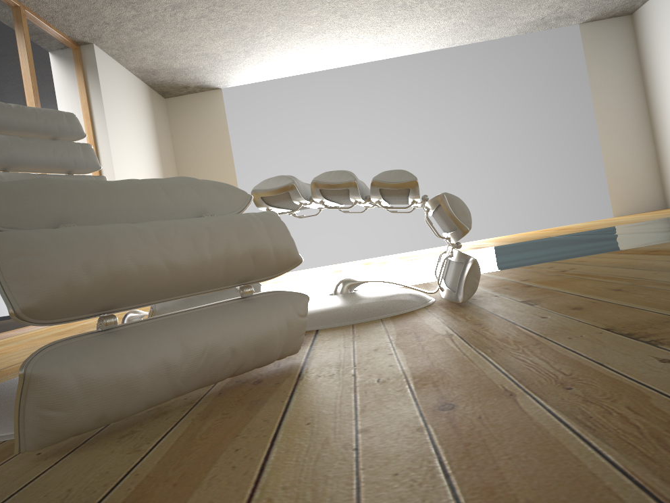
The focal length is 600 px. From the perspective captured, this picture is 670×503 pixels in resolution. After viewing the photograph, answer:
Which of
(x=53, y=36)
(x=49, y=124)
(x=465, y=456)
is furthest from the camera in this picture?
(x=53, y=36)

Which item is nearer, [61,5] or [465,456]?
[465,456]

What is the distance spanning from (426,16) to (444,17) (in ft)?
0.84

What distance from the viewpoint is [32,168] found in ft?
7.39

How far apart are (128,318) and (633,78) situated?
731 cm

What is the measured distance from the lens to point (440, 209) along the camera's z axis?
1.57 m

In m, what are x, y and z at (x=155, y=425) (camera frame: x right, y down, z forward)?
(-0.26, 0.25, 0.86)

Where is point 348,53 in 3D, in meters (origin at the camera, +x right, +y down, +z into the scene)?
(0.16, -2.34, 7.02)

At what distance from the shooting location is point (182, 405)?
3.15ft

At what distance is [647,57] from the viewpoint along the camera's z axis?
284 inches

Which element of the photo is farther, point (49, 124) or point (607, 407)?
point (49, 124)

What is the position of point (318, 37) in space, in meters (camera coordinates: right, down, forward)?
(-0.18, -2.28, 6.33)

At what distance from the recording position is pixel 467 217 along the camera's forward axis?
154cm

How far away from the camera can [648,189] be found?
292 inches

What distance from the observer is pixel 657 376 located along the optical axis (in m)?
0.69

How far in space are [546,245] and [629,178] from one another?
437 cm

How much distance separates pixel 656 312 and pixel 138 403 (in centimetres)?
88

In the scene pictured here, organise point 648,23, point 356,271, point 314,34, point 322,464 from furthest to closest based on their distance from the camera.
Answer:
1. point 648,23
2. point 314,34
3. point 356,271
4. point 322,464

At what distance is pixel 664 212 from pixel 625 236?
3.30 m

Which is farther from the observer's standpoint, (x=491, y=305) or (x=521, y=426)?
(x=491, y=305)

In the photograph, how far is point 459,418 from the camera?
661 millimetres

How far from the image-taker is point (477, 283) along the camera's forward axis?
156cm

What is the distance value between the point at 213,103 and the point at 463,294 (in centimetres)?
664
